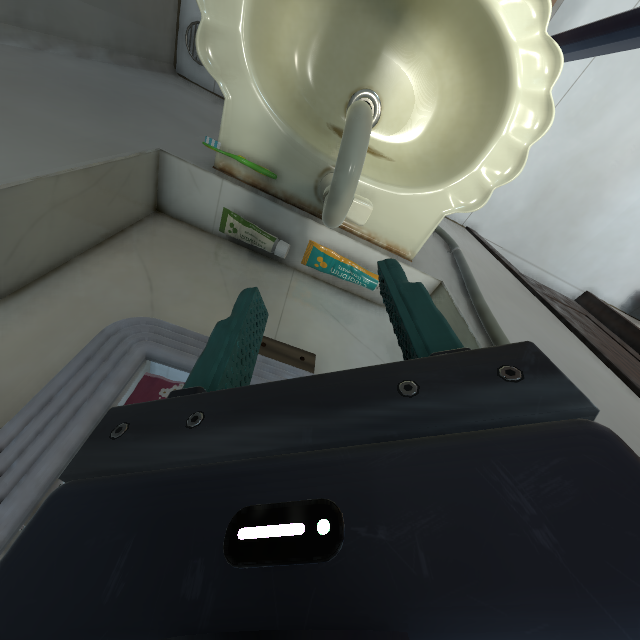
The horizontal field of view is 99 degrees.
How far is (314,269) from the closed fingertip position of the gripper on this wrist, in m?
0.41

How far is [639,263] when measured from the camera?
1.37 m

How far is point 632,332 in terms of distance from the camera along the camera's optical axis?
4.046 ft

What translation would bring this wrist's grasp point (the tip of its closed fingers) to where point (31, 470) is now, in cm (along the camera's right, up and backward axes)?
(-17.5, -10.9, -1.2)

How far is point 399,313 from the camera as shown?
102 mm

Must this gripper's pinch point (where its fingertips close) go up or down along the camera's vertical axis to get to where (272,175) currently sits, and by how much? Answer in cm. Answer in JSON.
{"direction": "up", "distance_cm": 23.2}

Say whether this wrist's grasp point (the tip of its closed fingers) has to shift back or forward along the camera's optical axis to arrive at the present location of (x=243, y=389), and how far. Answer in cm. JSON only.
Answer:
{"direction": "back", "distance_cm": 8.2}

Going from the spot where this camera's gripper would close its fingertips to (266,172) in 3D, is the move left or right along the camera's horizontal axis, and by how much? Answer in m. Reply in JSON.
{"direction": "left", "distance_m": 0.091}

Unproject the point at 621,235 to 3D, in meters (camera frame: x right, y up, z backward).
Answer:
(1.436, 0.403, -1.286)

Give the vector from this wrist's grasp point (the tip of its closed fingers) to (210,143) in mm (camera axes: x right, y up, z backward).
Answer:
(-180, 273, -292)

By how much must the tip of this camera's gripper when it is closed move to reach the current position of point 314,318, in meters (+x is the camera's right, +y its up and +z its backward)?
(-0.009, -0.015, -0.310)

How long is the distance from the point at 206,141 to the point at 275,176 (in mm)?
120

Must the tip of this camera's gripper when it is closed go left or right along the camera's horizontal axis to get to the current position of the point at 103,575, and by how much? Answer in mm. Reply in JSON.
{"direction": "left", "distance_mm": 34}

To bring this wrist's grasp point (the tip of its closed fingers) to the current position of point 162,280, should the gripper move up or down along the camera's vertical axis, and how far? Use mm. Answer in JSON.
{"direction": "up", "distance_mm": 38}

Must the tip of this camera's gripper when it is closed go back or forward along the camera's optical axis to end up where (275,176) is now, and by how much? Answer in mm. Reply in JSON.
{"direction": "forward", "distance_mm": 316}

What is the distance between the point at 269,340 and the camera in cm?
33.1

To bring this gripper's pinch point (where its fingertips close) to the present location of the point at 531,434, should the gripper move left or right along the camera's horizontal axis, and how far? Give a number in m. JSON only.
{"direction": "right", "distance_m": 0.036}

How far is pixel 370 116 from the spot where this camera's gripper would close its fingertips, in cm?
23.4
